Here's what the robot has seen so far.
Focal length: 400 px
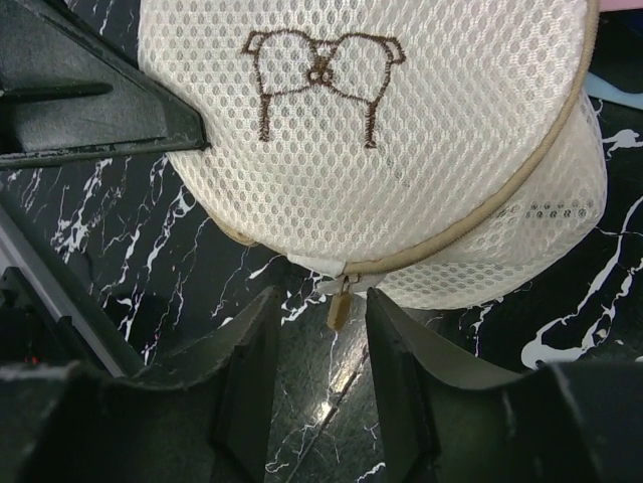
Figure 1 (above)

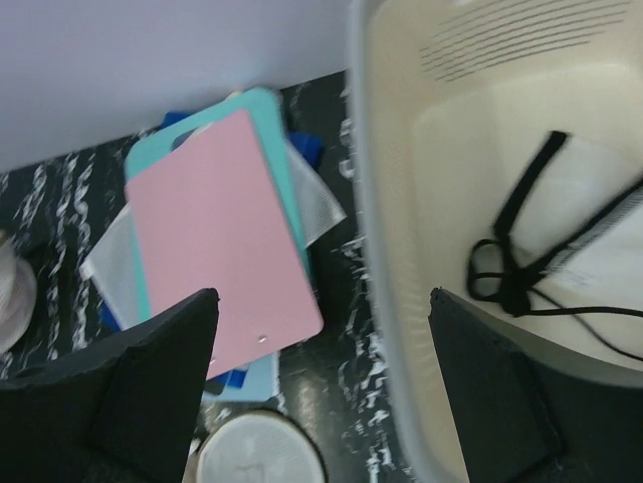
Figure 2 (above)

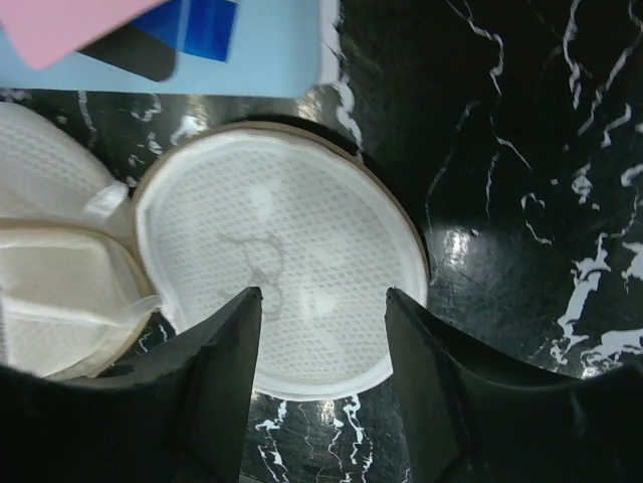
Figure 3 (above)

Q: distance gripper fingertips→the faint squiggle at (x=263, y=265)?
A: 6.9 cm
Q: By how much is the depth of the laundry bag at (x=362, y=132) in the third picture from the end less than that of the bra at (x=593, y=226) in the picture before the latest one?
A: 21.4 cm
